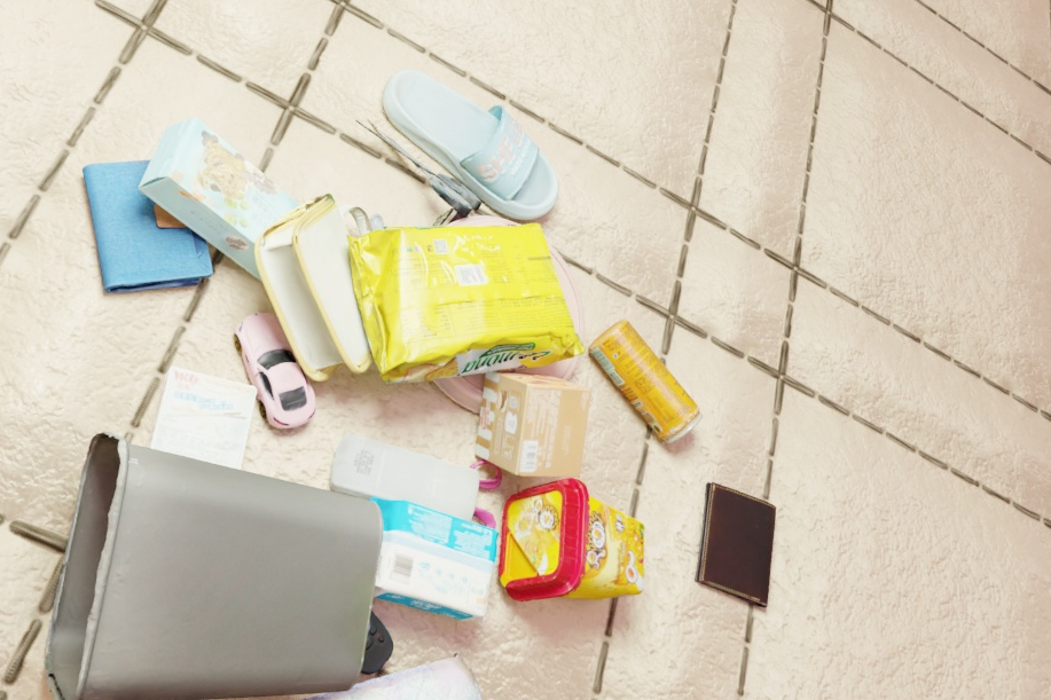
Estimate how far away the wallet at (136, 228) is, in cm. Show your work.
Opposite edges: (137, 160), (159, 289)
Physical span ~ 12.8 cm
Span in the image = sqrt((159 - 137)**2 + (289 - 160)**2) = 131 px
Focal length ~ 1050 px
Depth = focal length * physical span / span in the image = 1050 * 12.8 / 131 = 102.6 cm
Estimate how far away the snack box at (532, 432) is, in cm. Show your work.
Opposite edges: (477, 425), (586, 425)
Physical span ~ 11.3 cm
Span in the image = 586 - 477 = 109 px
Depth = focal length * physical span / span in the image = 1050 * 11.3 / 109 = 108.9 cm
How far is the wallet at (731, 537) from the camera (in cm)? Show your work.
Opposite edges: (743, 492), (731, 595)
Physical span ~ 12.0 cm
Span in the image = sqrt((743 - 731)**2 + (595 - 492)**2) = 104 px
Depth = focal length * physical span / span in the image = 1050 * 12.0 / 104 = 121.2 cm
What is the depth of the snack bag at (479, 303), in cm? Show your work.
Opposite edges: (359, 310), (575, 310)
Physical span ~ 22.0 cm
Span in the image = 575 - 359 = 216 px
Depth = focal length * physical span / span in the image = 1050 * 22.0 / 216 = 106.9 cm
